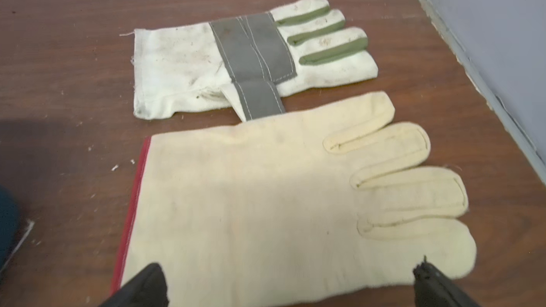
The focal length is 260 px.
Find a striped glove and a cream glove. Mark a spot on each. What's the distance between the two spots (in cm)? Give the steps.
Striped glove: at (247, 56), depth ≈ 28.6 cm
Cream glove: at (254, 207), depth ≈ 18.9 cm
Difference in the image plane ≈ 13.1 cm
Depth difference = 28.6 - 18.9 = 9.7 cm
Straight-line distance = √(difference in the image plane² + depth difference²) = √(13.1² + 9.7²) = 16.3 cm
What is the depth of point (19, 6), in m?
0.353
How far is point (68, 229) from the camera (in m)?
0.194
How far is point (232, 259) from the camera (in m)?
0.169
